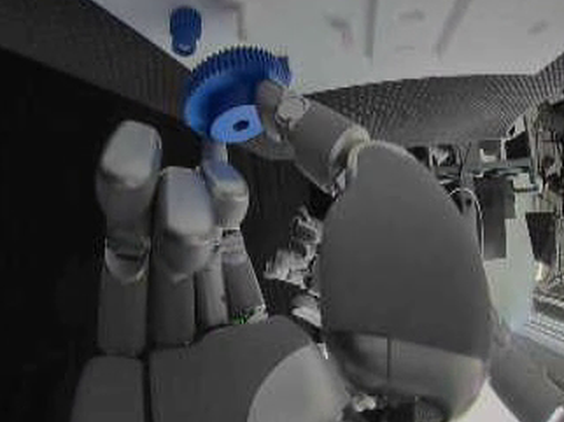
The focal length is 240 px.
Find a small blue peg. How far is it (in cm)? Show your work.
Position in the image: (183, 30)
Edge pixels: (185, 6), (185, 56)
Size in the image = 56 - 6 = 50 px
Physical size ≈ 2.8 cm
Distance from the camera = focal length · physical size / size in the image = 240 · 2.8 / 50 = 13.4 cm
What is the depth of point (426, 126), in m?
0.41
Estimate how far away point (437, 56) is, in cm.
17.8
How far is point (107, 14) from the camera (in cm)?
12.9
